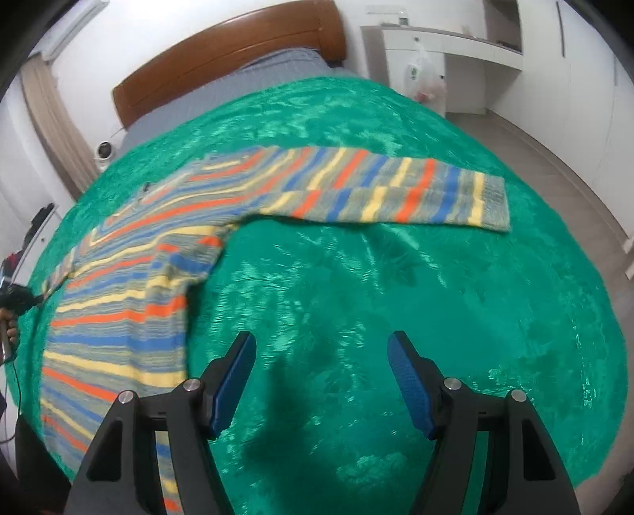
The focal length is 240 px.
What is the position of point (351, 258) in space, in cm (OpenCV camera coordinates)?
(2.4, -1.0, 18.8)

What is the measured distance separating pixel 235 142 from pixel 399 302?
42.6 centimetres

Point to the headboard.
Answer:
(226,52)

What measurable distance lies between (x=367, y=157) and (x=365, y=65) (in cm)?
181.4

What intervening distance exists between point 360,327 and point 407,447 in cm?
8.4

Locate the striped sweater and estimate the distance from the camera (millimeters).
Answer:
(131, 301), 192 millimeters

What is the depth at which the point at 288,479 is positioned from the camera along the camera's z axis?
0.343ft

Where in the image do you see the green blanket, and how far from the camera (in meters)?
[396,297], 0.160 meters

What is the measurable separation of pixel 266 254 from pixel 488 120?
2429mm

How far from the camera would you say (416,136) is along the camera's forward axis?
0.864 ft

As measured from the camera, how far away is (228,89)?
1019 mm

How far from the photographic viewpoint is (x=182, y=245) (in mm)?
214

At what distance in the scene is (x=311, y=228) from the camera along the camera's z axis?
0.21 m

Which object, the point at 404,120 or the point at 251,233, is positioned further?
the point at 404,120

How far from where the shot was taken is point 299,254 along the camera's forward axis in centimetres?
19.9

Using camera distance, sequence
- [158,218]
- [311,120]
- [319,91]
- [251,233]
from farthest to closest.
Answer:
[319,91] → [311,120] → [158,218] → [251,233]

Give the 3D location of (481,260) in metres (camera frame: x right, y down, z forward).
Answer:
(0.120, -0.008, 0.154)

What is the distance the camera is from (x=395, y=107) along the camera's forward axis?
349 mm

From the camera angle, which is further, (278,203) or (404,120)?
(404,120)

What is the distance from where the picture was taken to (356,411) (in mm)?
125
